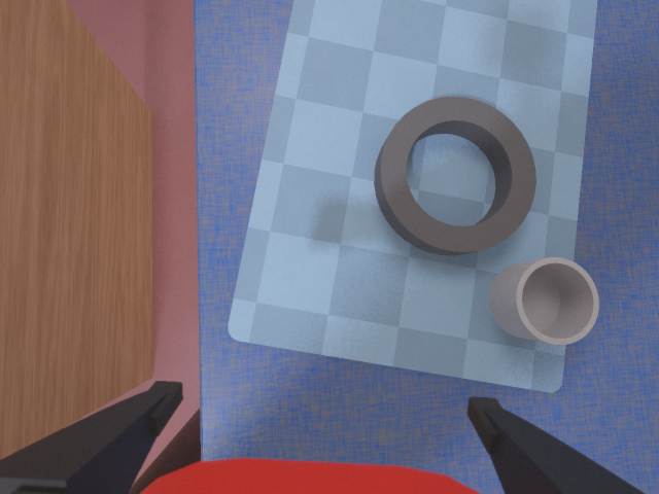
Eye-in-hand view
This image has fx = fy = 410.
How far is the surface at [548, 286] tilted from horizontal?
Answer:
1°
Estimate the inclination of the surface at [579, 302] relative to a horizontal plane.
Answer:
89°
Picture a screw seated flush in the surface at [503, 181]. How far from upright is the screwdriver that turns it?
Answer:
90°
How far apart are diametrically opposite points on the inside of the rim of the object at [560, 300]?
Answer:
4.9 cm
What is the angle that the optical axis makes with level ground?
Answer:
81°
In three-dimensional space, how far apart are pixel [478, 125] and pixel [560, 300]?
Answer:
14.0 cm
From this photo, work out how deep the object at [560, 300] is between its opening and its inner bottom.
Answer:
3.4 cm
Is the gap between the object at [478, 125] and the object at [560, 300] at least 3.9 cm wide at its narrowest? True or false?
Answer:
false
